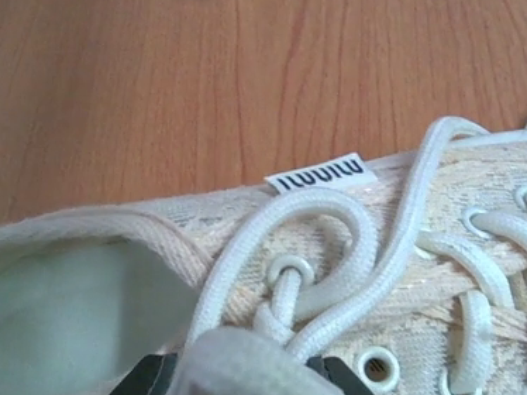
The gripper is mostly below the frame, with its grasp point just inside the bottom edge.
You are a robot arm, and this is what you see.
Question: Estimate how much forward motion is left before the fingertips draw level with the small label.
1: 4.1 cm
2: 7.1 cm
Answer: 1

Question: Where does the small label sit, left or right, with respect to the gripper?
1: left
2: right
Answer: 2

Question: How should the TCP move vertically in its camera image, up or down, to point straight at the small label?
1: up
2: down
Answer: 1

